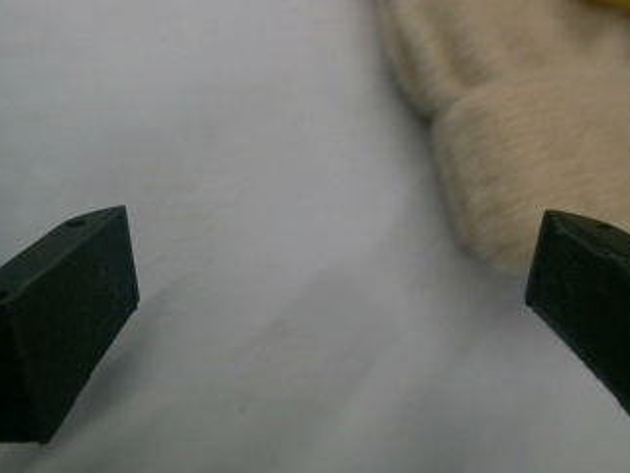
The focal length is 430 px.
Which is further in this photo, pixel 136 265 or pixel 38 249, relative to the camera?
pixel 136 265

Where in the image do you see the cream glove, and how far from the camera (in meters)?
[567, 158], 0.123 meters

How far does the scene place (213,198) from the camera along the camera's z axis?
132 mm

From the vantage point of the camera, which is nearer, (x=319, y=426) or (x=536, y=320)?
(x=319, y=426)

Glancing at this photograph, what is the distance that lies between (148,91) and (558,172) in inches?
5.17

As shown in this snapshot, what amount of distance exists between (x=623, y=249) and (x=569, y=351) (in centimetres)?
8.0

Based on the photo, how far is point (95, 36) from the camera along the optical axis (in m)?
0.152

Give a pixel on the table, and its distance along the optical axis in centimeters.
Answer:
(262,198), 13.5 centimeters

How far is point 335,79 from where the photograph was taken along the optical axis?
16.4cm

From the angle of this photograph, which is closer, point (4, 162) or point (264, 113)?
point (4, 162)

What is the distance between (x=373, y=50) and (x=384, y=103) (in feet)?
0.093

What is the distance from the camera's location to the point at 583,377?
5.06 inches

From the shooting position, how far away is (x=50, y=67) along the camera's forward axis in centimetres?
14.2

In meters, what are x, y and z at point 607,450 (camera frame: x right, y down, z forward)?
(0.081, 0.059, 0.119)

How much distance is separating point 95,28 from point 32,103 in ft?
0.130

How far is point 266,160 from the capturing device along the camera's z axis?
0.465 ft

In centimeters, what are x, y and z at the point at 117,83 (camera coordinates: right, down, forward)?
(-6.8, -5.2, 14.4)

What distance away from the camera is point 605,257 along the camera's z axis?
6.7cm

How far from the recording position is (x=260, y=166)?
0.460 ft
